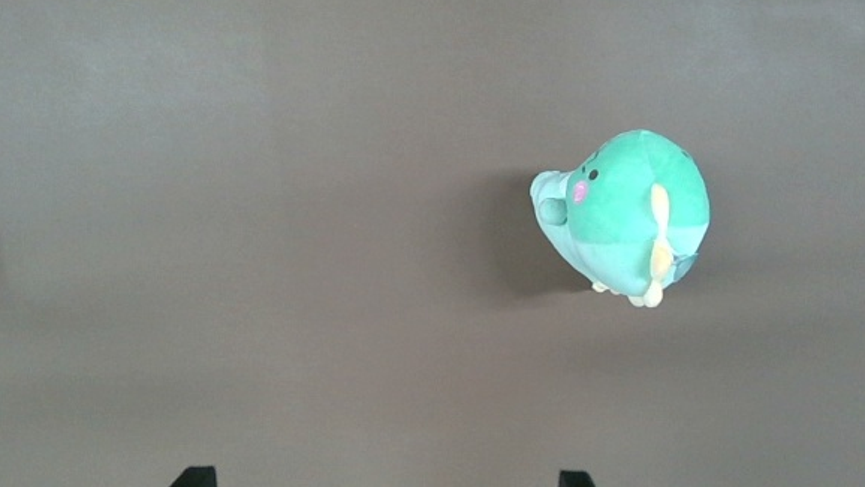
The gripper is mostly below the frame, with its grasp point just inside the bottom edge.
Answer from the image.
**Is the green plush toy at a distance of less than 15 centimeters from the tips of the gripper fingers?**
no

